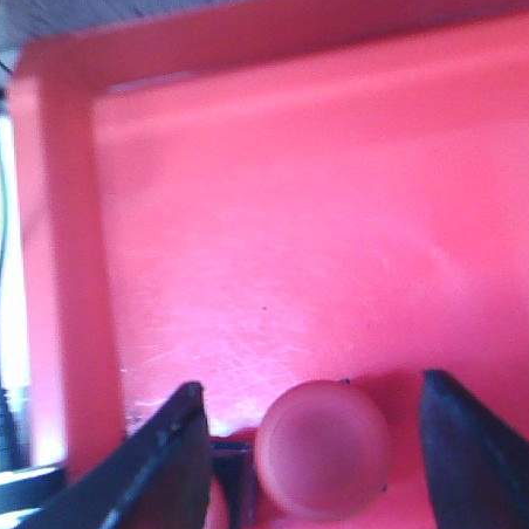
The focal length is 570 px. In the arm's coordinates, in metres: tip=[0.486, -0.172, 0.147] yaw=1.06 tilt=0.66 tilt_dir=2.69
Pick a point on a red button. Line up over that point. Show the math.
Red button: at (324, 447)
Spot straight below the gripper: (332, 427)
Offset right in the image ≈ -0.002 m
Offset up in the image ≈ -0.006 m
Image right, in the arm's axes = (cos(yaw), sin(yaw)) = (cos(1.06), sin(1.06)) = (0.489, 0.872)
Image up, in the arm's axes = (-sin(yaw), cos(yaw)) = (-0.872, 0.489)
Move = offset right × image right + offset up × image up = -0.002 × (0.489, 0.872) + (-0.006) × (-0.872, 0.489) = (0.004, -0.005) m
Target = tip + move = (0.486, -0.172) + (0.004, -0.005) = (0.490, -0.177) m
Distance to move = √(0.004² + (-0.005)²) = 0.006 m
Lined up to begin with (within 0.02 m)? 0.006 < 0.02, so yes
